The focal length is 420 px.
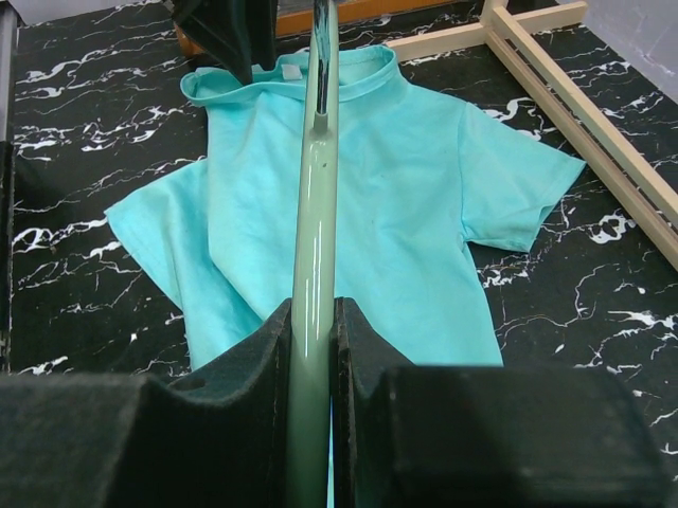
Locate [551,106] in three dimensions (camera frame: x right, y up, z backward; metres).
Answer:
(0.225, 0.161, -0.439)

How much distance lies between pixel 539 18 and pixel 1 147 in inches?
25.38

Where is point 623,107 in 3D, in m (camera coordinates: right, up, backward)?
(0.316, 0.168, -0.458)

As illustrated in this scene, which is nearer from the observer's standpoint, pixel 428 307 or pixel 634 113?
pixel 428 307

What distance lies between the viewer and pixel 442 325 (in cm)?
32.6

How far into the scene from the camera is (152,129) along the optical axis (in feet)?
1.497

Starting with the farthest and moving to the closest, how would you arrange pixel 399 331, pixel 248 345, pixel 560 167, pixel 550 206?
pixel 560 167 → pixel 550 206 → pixel 399 331 → pixel 248 345

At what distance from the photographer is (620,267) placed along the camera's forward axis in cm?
35.8

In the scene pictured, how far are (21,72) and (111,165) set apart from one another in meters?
0.224

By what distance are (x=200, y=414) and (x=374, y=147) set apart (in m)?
0.406

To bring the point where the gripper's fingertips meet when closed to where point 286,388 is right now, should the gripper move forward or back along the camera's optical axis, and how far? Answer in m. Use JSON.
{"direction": "back", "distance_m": 0.047}

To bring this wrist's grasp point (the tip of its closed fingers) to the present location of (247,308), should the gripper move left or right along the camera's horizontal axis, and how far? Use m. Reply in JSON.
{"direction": "left", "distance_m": 0.063}

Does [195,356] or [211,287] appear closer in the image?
[195,356]

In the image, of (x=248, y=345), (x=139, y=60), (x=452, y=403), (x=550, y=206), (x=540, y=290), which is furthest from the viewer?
(x=139, y=60)

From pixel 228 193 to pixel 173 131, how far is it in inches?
6.97

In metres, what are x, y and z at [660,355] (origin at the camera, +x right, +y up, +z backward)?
(0.248, -0.075, -0.319)

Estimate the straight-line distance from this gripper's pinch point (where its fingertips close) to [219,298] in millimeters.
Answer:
195

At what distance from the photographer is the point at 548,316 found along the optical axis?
33.7 centimetres

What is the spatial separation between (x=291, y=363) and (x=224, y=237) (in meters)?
0.233

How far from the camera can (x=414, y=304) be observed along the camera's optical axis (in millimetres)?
338

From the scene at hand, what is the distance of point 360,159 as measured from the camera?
0.413m

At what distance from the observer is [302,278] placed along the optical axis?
0.118 metres

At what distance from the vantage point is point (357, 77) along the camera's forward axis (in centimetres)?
41.9

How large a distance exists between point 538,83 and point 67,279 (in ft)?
1.693

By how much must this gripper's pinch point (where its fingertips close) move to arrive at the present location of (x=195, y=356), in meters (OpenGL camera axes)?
(-0.097, -0.055, -0.153)

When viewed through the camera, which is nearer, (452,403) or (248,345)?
(452,403)

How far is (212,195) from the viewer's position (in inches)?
13.54
